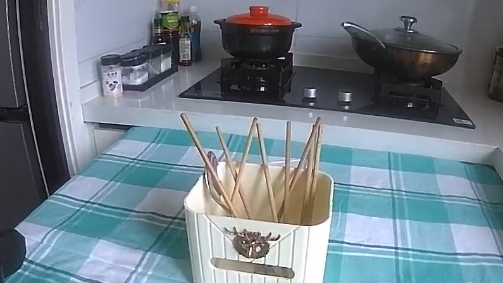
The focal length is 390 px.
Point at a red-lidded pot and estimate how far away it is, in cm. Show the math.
Position in the image: (256, 33)
Endpoints: (222, 46), (294, 21)
Size in the image = sqrt((294 - 222)^2 + (46 - 21)^2) = 76 px
Actual size: about 21.6 cm
Depth = focal length * actual size / size in the image = 390 * 21.6 / 76 = 110.8 cm
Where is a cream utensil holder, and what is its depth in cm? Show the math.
Position in the image: (256, 259)
Endpoints: (186, 226), (328, 242)
Size in the image = sqrt((328 - 186)^2 + (242 - 226)^2) = 143 px
Actual size: about 15.6 cm
Depth = focal length * actual size / size in the image = 390 * 15.6 / 143 = 42.5 cm
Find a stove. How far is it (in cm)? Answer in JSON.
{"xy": [284, 85], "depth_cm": 109.3}
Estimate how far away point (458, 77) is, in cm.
127.6
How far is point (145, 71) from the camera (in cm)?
103.9
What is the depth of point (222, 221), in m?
0.406
